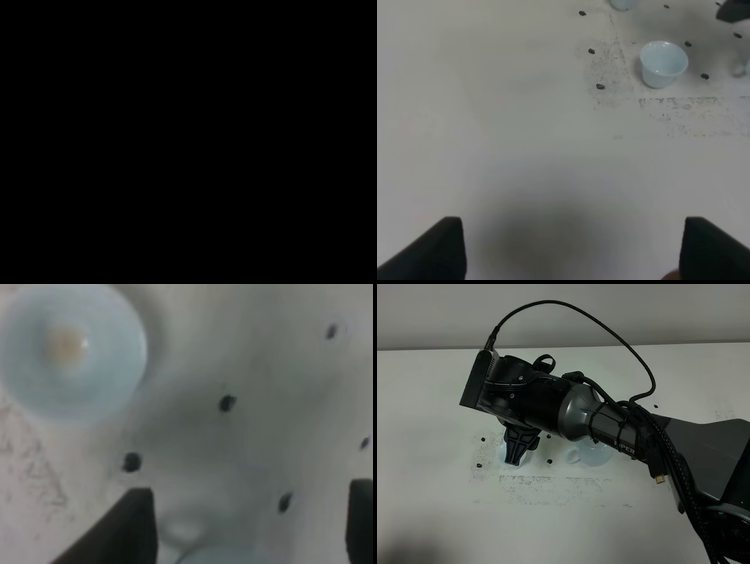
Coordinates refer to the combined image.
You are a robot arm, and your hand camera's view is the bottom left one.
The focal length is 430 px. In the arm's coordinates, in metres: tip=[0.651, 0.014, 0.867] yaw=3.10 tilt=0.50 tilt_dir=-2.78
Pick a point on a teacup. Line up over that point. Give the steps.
Teacup: pixel (72, 348)
Where the gripper would land: (133, 412)
Gap right in the image ≈ -0.028 m
Gap up in the image ≈ 0.035 m
Image right, in the arm's axes = (cos(yaw), sin(yaw)) = (cos(3.10), sin(3.10)) = (-0.999, 0.042)
Image up, in the arm's axes = (-sin(yaw), cos(yaw)) = (-0.042, -0.999)
Move = gap right · image right + gap up · image up = -0.028 · (-0.999, 0.042) + 0.035 · (-0.042, -0.999) = (0.027, -0.036) m
Goal = tip + move = (0.651, 0.014) + (0.027, -0.036) = (0.678, -0.022) m
Length of the move = √(0.027² + (-0.036)²) = 0.045 m
Lined up already (within 0.02 m)? 0.045 ≥ 0.02, so no
